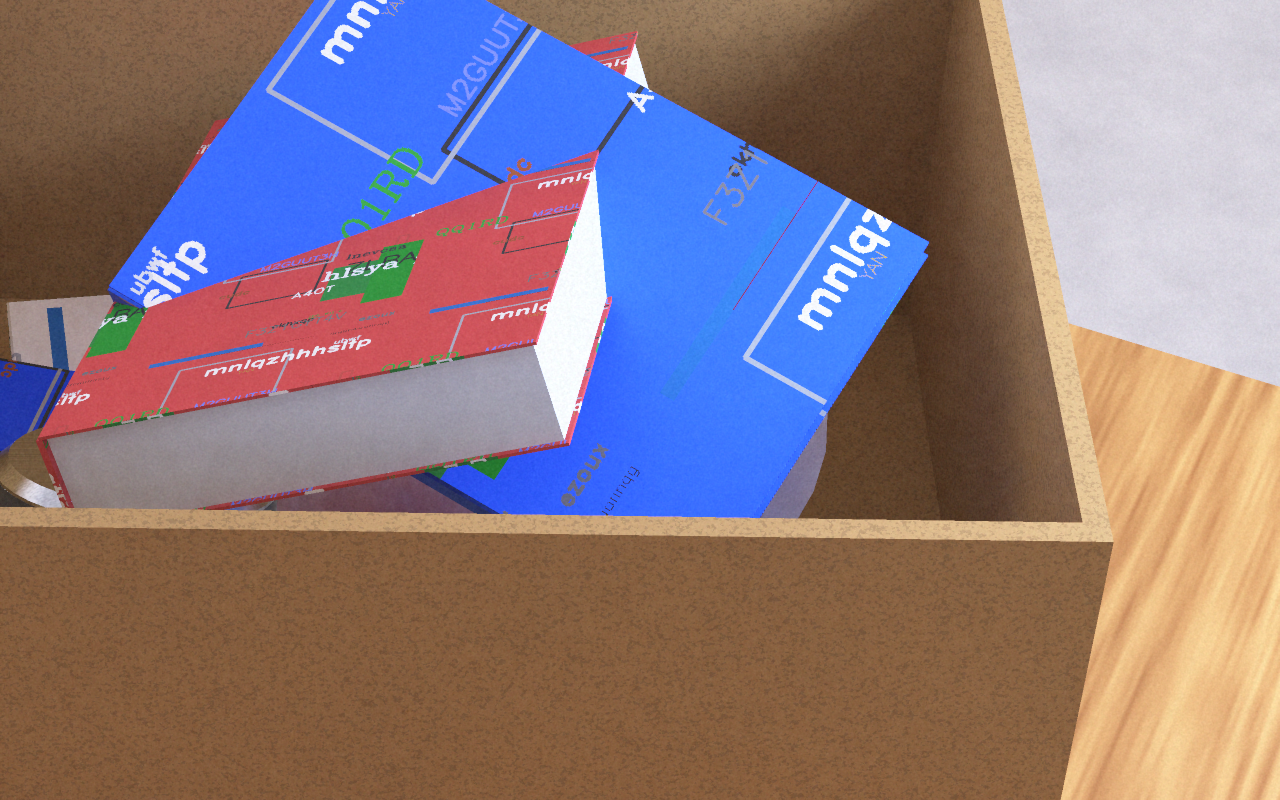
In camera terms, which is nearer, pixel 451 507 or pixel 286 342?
pixel 286 342

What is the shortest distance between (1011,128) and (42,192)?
34.9 centimetres

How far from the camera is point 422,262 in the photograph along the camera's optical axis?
41.08 inches

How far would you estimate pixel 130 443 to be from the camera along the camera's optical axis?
1008mm

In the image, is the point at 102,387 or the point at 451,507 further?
the point at 451,507

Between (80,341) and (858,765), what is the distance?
333 mm

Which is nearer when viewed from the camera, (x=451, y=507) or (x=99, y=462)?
(x=99, y=462)

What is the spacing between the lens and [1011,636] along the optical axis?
990 millimetres

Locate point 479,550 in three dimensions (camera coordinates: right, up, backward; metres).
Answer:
(-0.043, -0.040, -0.959)

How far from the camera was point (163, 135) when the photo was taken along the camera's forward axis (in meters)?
1.228

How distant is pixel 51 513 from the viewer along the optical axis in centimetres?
95.0

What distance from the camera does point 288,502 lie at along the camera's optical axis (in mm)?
1141

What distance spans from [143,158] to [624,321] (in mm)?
246

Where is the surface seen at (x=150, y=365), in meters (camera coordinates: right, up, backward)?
(-0.141, 0.010, -1.032)

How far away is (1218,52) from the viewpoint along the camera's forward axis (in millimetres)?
2567

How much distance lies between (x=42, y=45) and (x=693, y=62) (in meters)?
0.219

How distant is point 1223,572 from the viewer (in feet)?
3.967

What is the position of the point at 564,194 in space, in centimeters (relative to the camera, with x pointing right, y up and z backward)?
(-2.2, 6.1, -105.9)

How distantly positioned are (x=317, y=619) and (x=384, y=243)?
5.50 inches

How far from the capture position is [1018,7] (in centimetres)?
259.3

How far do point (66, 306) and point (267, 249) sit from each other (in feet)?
0.539
